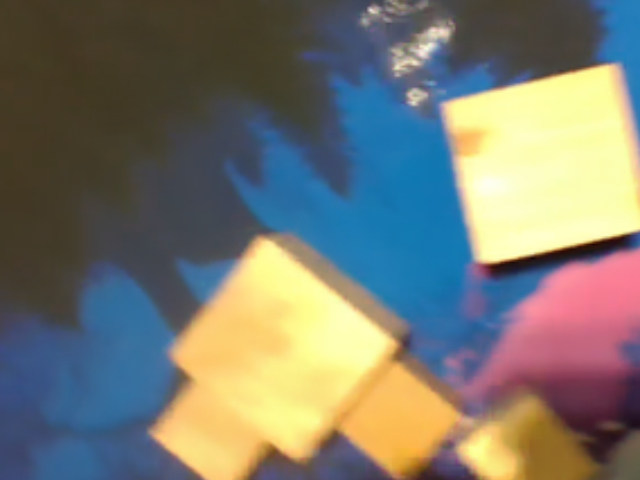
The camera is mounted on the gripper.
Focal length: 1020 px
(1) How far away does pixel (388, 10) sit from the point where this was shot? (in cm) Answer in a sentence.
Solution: In this image, the depth of pixel (388, 10) is roughly 34.6 centimetres.
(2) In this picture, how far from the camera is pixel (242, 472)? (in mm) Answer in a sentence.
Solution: Relative to the camera, pixel (242, 472) sits at a depth of 325 millimetres.
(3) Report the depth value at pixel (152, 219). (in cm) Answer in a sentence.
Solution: In this image, the depth of pixel (152, 219) is roughly 35.8 centimetres.
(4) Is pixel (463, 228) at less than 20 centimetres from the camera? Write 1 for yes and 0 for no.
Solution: 0
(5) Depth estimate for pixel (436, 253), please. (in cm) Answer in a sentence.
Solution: Pixel (436, 253) sits 34.6 centimetres from the camera.
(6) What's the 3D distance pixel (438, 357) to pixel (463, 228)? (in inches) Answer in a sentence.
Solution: A straight line from pixel (438, 357) to pixel (463, 228) would be 1.8 inches long.
